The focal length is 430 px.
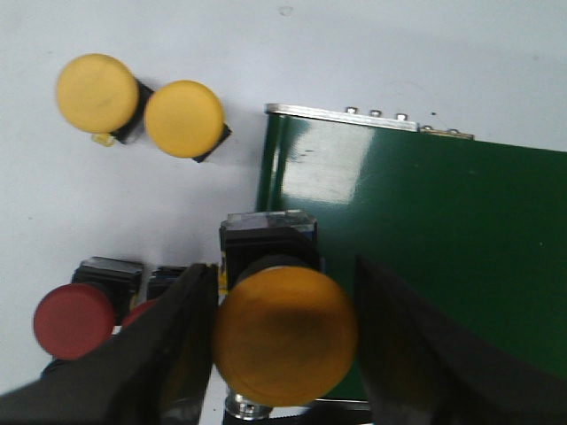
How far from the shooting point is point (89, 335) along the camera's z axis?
0.215 m

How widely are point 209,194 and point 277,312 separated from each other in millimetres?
193

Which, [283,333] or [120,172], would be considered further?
[120,172]

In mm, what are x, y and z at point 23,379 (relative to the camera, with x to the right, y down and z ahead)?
(-171, 122, 287)

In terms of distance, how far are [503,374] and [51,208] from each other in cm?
28.3

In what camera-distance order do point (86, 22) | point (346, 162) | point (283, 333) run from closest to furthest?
point (283, 333), point (346, 162), point (86, 22)

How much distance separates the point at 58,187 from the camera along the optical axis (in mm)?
281

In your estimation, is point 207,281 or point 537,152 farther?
point 537,152

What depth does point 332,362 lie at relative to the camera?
109 millimetres

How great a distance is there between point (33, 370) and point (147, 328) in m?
0.263

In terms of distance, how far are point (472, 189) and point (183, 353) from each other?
19.5 cm

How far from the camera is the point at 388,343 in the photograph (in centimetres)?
9.7

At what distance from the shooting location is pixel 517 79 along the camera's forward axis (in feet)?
1.011

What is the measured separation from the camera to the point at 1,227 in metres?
0.279

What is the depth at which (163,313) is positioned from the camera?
9.0cm

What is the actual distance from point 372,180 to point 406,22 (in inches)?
5.22

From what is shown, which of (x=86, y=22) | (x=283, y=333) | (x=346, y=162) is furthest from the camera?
(x=86, y=22)

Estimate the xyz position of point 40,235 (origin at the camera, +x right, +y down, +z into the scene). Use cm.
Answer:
(-15.7, 2.8, 28.2)

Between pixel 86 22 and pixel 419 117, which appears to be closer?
pixel 86 22

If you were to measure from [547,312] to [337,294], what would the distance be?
0.640 feet

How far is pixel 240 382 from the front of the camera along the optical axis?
10.8 cm

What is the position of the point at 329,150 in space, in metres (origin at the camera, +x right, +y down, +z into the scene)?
(0.023, -0.022, 0.227)

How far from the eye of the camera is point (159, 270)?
0.936 feet
